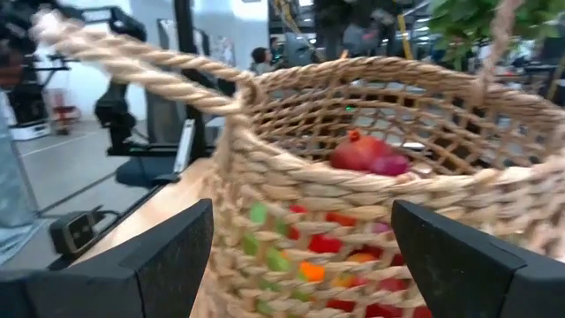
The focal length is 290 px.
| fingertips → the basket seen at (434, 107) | 31 cm. |
